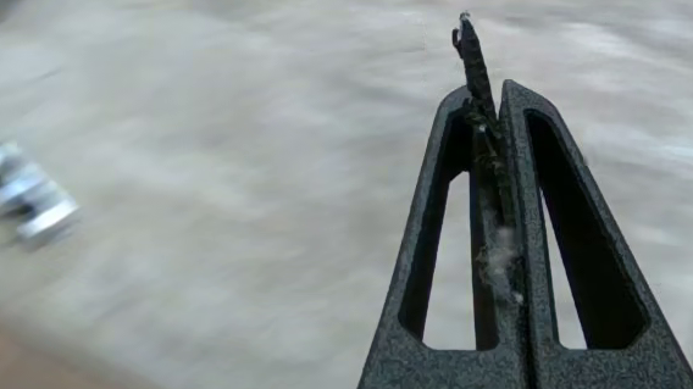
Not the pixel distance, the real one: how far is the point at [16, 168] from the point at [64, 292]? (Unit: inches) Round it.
9 in
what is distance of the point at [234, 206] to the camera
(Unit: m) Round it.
1.33 m
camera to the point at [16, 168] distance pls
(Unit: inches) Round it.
52 in
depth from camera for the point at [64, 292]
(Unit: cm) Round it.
125 cm
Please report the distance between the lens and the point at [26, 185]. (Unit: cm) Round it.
130 cm
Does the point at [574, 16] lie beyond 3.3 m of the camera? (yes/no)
No
